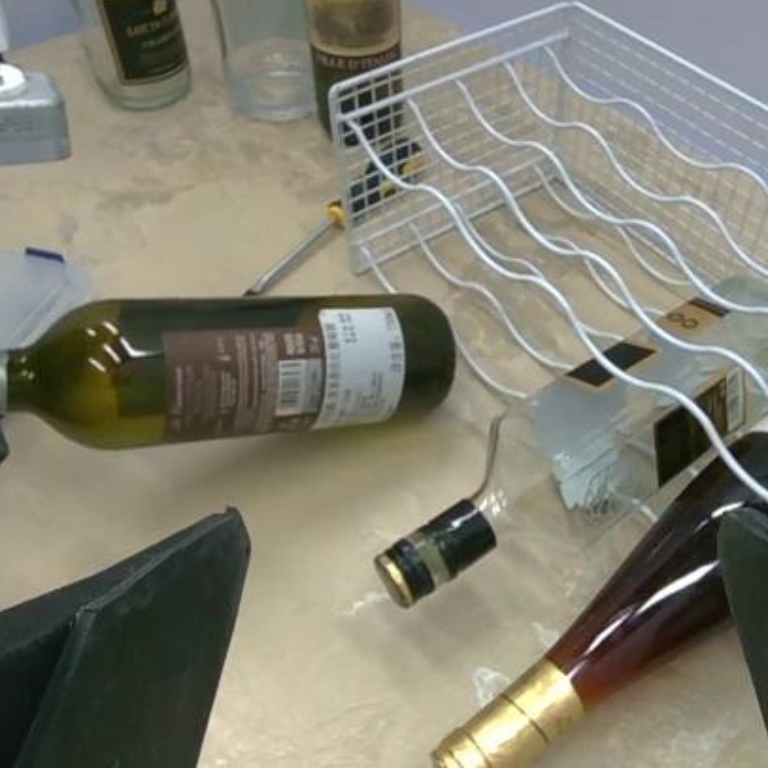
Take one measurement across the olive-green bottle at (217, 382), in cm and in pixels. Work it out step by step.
Actual span ~ 6.6 cm
Edge pixels: (215, 301), (219, 437)
Span in pixels = sqrt((219 - 215)**2 + (437 - 301)**2) = 136 px
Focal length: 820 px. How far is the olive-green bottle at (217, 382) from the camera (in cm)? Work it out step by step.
Distance from the camera = focal length * actual span / span in pixels = 820 * 6.6 / 136 = 39.8 cm
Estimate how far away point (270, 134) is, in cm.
70.7
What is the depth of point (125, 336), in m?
0.370
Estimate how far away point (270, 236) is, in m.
0.616
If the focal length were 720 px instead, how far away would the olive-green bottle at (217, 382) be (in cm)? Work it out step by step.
Distance from the camera = focal length * actual span / span in pixels = 720 * 6.6 / 136 = 34.9 cm
